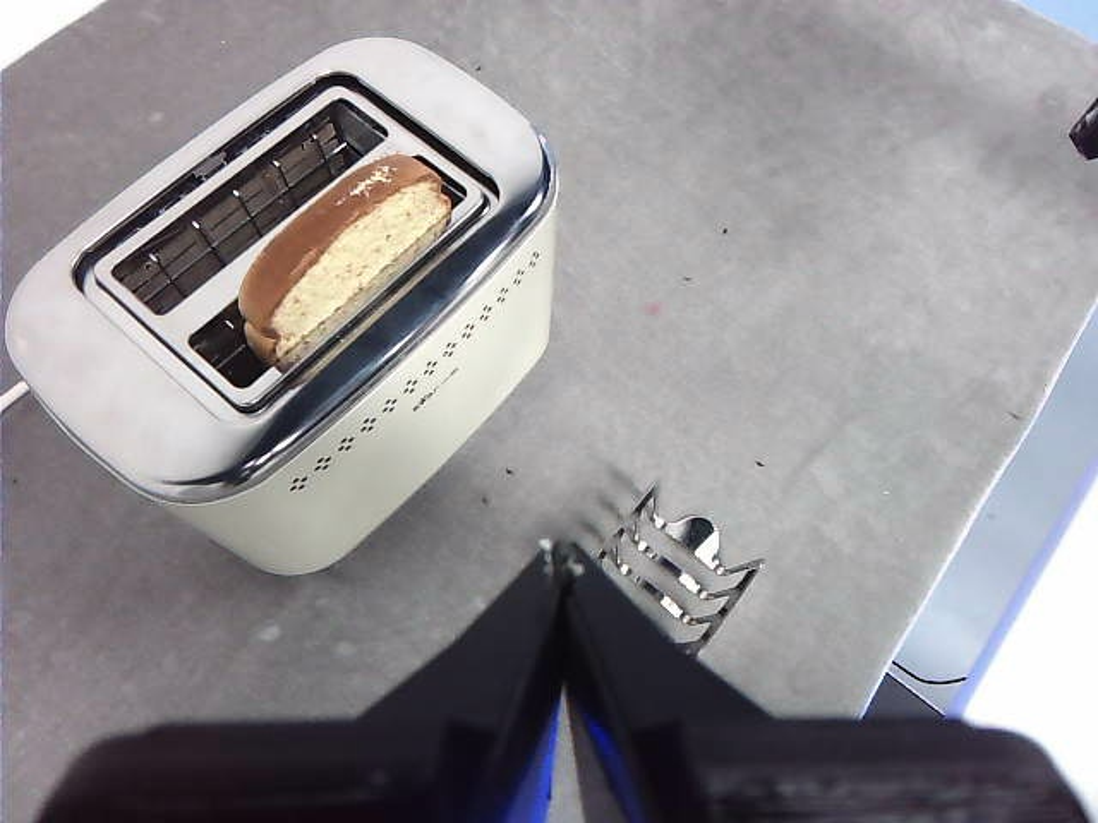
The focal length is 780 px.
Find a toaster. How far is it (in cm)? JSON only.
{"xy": [287, 463], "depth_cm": 33.2}
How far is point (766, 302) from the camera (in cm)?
57.0
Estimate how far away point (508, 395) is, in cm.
53.5
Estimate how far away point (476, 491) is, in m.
0.507
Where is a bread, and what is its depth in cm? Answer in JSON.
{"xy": [371, 223], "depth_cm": 32.3}
